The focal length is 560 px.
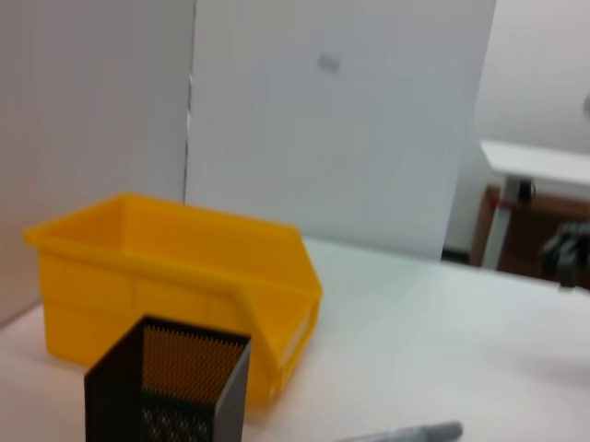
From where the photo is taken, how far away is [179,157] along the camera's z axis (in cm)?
84.2

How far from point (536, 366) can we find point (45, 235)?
47.3cm

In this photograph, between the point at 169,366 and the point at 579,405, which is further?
the point at 579,405

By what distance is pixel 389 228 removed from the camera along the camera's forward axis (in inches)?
32.64

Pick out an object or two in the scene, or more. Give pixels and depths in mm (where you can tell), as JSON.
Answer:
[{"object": "yellow bin", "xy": [176, 275], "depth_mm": 409}, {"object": "glue stick", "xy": [406, 434]}, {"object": "pen holder", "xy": [171, 386]}]

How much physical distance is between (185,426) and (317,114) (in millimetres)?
576

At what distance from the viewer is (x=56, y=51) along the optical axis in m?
0.538

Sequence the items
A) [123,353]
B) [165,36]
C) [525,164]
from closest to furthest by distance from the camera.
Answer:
[123,353] → [165,36] → [525,164]

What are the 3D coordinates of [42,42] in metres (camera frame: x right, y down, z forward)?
(-0.224, -0.165, 0.518)

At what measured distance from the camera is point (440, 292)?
0.709 meters

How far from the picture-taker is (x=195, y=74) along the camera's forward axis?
81.8 centimetres

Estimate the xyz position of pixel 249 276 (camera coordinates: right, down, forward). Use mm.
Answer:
(-38, 52, 542)

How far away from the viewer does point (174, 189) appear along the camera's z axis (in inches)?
33.30

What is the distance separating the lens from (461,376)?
1.750 ft

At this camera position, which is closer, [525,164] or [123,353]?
[123,353]

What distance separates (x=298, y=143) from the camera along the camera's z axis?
816 mm

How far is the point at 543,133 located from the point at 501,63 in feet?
1.250

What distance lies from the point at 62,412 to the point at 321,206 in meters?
0.499
